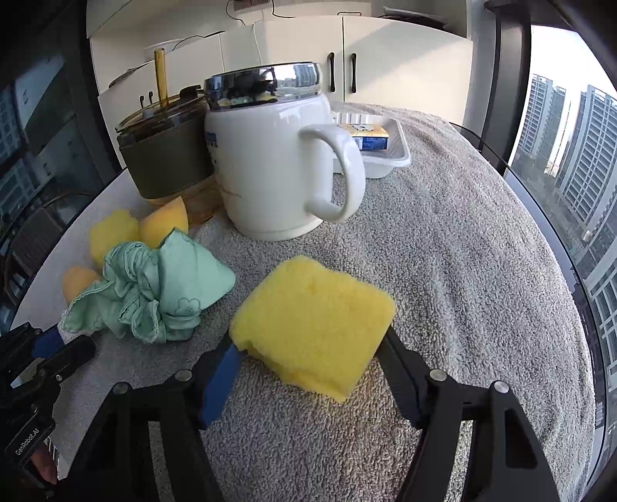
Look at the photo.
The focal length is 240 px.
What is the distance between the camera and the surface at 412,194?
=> 205 mm
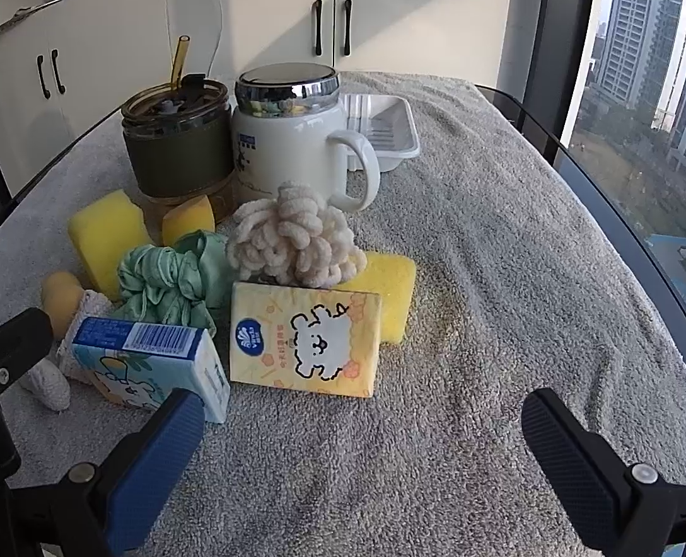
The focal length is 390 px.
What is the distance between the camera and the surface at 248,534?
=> 144 mm
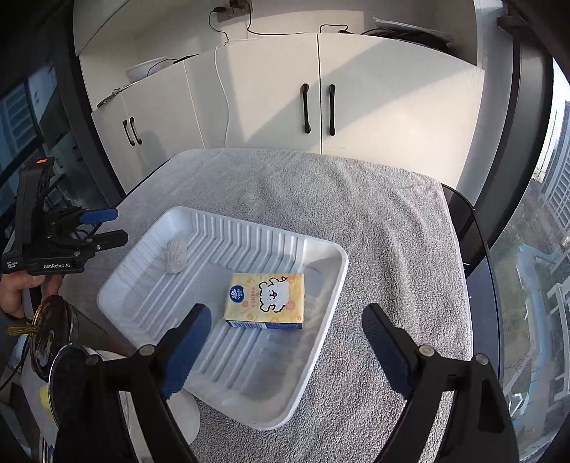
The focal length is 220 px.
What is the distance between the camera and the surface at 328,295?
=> 205 mm
